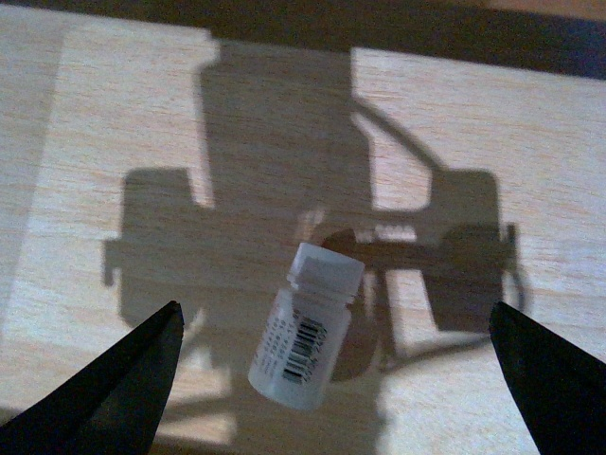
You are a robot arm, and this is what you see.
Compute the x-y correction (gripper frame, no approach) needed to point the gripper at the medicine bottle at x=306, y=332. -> 0.007 meters to the left; 0.021 meters down.
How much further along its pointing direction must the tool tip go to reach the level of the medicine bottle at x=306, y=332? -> 0.015 meters.
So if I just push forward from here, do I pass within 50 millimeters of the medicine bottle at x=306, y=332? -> Yes.
